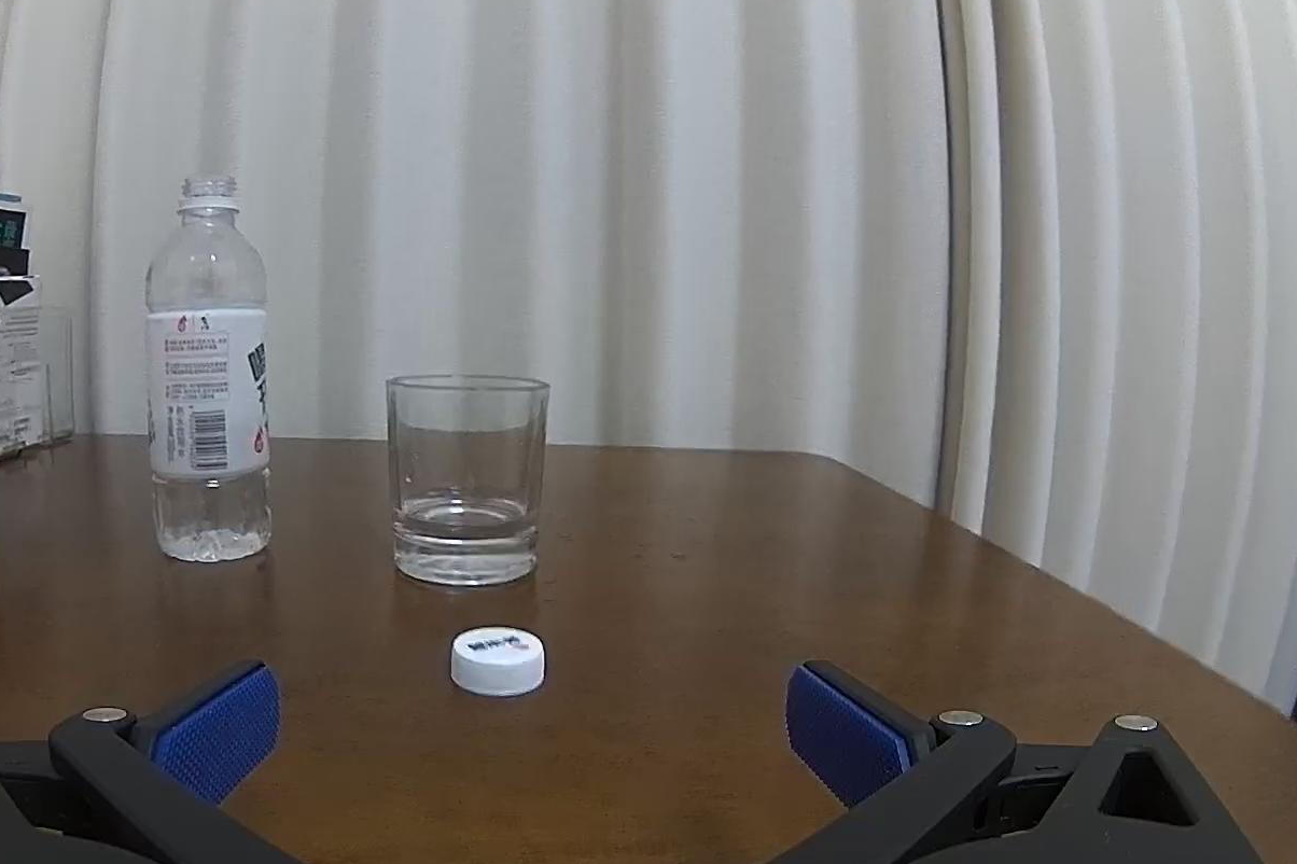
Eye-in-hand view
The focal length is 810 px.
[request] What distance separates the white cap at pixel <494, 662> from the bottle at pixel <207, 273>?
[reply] 22.1 centimetres.
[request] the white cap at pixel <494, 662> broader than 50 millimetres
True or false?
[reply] False.
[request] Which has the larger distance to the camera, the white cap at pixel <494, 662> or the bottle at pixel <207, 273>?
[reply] The bottle.
